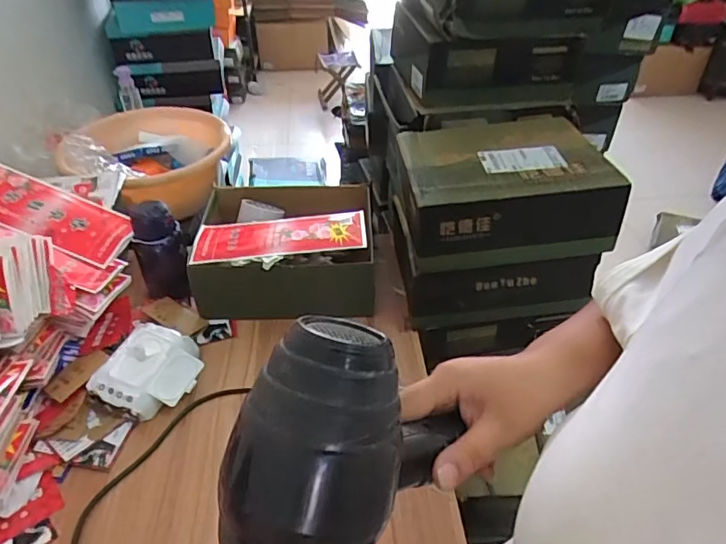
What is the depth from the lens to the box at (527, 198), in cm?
91.7
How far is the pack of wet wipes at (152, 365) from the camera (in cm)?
83.6
